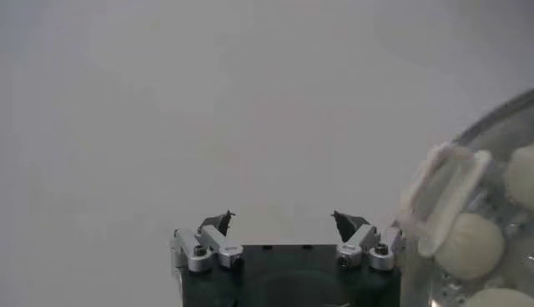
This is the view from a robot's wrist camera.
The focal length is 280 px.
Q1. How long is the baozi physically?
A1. about 7.5 centimetres

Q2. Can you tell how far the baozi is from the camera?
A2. about 29.4 centimetres

